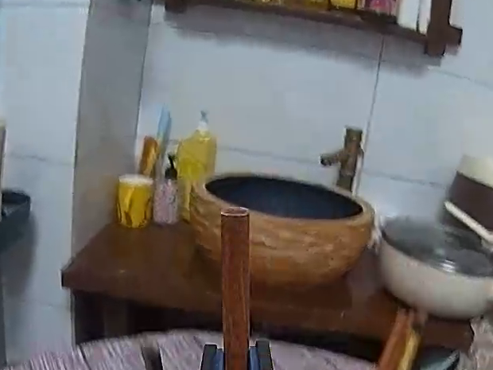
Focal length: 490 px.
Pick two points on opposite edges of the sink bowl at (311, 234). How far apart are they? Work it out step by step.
Actual span ~ 33.8 cm
Edges: (191, 216), (365, 247)
Apparent span = sqrt((365 - 191)**2 + (247 - 216)**2) = 177 px
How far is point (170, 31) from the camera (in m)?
1.151
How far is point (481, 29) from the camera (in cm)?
107.8
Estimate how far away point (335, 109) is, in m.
1.179
